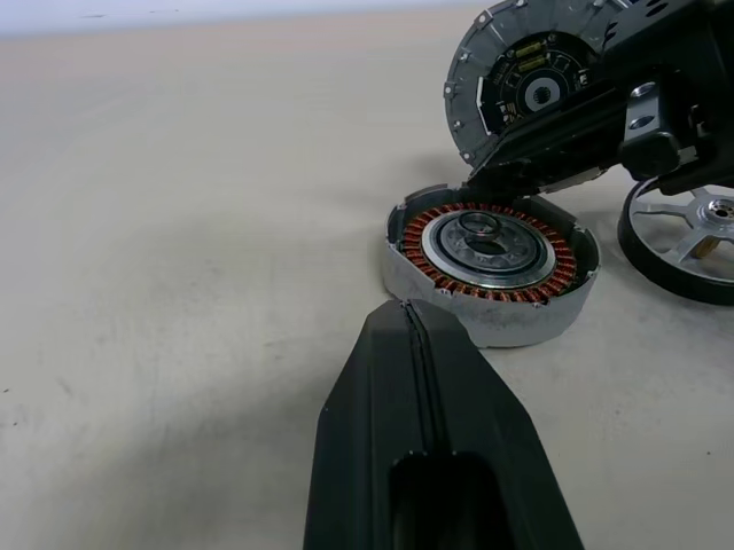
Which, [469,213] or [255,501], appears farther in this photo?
[469,213]

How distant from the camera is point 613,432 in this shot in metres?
0.152

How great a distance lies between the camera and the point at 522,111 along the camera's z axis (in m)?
0.211

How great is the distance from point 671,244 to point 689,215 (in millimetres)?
19

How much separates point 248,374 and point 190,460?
0.036m

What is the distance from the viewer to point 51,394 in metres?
0.160

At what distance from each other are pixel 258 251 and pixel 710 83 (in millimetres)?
187

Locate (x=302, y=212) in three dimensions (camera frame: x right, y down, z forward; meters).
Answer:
(-0.035, -0.036, 0.251)

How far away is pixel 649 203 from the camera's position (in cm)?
24.9

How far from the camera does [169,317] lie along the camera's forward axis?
0.190 meters

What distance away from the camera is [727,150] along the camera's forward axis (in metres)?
0.142

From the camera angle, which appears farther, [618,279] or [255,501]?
[618,279]

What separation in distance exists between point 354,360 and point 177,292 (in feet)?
0.496

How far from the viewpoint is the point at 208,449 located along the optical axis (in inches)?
5.76

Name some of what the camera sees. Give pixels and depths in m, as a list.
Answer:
- spoked rotor [689,235]: 0.210 m
- lid [522,87]: 0.207 m

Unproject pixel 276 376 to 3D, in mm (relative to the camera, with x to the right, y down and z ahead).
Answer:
(-33, 37, 169)

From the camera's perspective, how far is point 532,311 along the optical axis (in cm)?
16.6

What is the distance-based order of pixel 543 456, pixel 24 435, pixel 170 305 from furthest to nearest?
1. pixel 170 305
2. pixel 24 435
3. pixel 543 456
